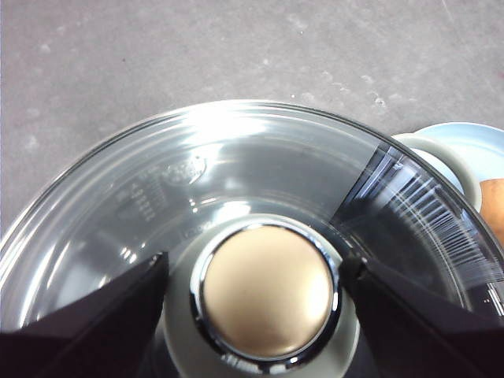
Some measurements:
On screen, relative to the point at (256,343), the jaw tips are higher.
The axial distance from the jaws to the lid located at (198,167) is 100 mm.
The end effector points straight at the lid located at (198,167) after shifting 37 mm to the left and 6 mm up.
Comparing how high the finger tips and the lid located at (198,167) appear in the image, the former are lower.
